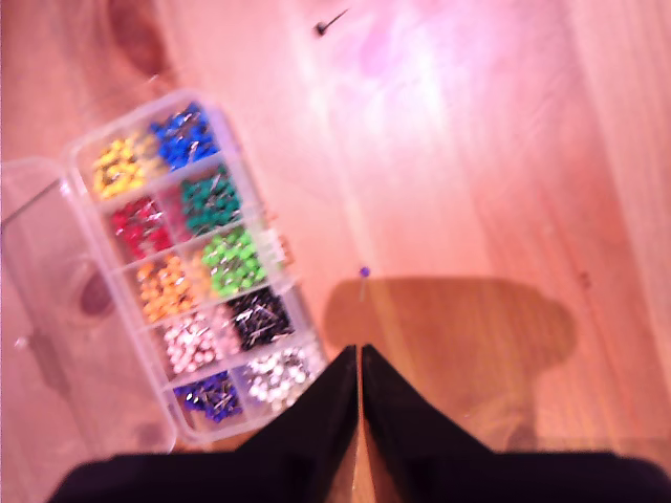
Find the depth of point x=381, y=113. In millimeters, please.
I'd say 174 mm.
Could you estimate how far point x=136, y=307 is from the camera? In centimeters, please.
About 19.1 cm.
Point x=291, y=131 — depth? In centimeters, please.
About 18.0 cm.
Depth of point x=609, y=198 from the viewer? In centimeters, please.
Depth: 16.5 cm.
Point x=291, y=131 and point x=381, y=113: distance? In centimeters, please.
Somewhere around 3.4 cm.
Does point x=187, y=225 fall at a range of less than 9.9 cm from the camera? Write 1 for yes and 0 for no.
0
